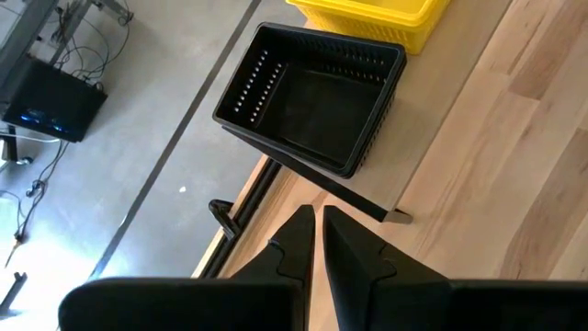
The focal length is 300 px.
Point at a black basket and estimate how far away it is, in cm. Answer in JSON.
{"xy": [307, 99], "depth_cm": 33.9}
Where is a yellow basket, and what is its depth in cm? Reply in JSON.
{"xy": [395, 21], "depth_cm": 25.7}
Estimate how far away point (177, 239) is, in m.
1.70
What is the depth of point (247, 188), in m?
0.51
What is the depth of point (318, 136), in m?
0.33
